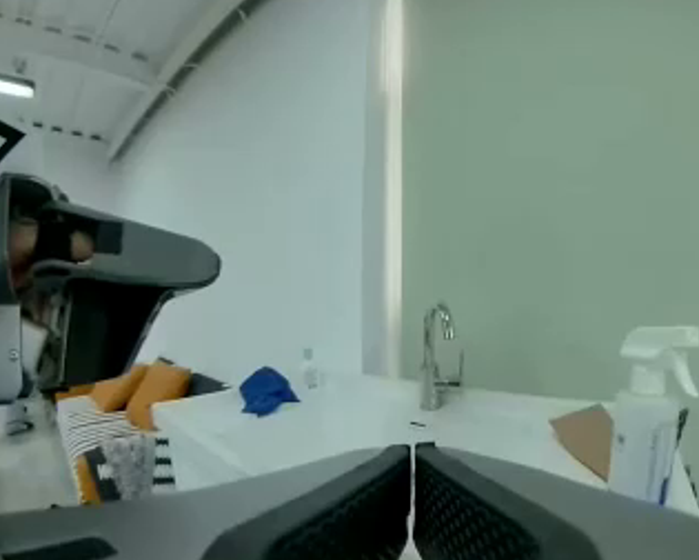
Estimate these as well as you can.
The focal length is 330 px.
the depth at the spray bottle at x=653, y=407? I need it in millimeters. 198
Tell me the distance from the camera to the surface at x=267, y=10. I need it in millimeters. 1566
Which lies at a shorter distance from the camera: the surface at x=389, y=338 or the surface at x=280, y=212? surface at x=389, y=338
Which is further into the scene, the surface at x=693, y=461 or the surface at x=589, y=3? surface at x=589, y=3
